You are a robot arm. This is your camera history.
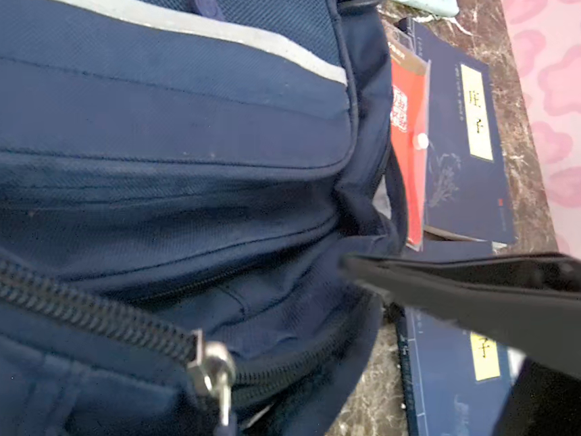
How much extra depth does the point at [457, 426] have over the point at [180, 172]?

24.6 centimeters

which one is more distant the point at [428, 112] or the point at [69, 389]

The point at [428, 112]

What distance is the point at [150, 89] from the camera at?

13.1 centimeters

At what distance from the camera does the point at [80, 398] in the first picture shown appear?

9.2 centimeters

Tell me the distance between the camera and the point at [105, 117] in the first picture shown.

11.5 centimeters

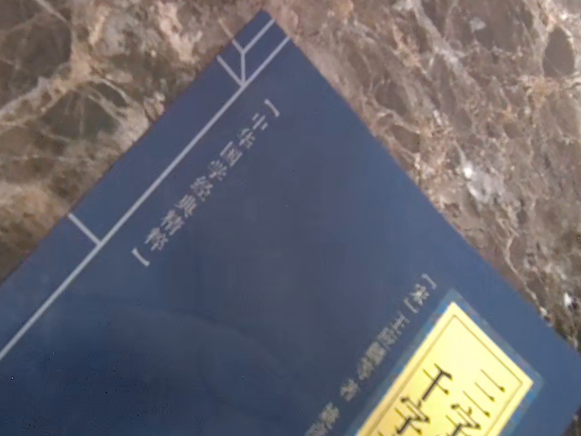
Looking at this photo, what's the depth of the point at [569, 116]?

17.5 centimeters

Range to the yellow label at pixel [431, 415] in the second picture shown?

12.6 centimeters

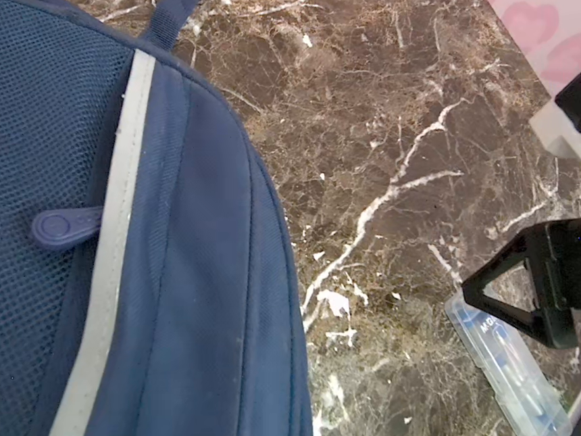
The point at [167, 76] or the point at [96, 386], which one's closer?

The point at [96, 386]

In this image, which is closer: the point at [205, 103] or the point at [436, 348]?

The point at [205, 103]

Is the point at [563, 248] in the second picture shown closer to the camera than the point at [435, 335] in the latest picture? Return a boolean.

True

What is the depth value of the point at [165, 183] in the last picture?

18.3 centimeters

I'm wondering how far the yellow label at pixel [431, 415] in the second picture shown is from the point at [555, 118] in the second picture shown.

10.8 centimeters

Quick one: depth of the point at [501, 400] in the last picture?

38.2 centimeters

